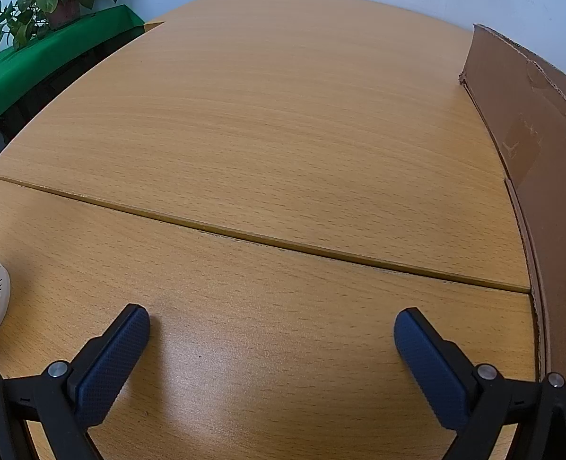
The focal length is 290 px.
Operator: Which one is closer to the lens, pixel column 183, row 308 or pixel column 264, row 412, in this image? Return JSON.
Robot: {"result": "pixel column 264, row 412"}
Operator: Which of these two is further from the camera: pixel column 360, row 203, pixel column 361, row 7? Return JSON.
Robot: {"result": "pixel column 361, row 7"}
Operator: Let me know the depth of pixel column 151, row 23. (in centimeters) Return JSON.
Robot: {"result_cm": 38.2}
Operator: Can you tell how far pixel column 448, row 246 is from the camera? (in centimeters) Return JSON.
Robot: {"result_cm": 13.4}
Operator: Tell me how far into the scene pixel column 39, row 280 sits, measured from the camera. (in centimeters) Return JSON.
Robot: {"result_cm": 11.3}
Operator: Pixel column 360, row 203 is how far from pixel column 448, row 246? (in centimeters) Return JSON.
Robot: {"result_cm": 5.3}
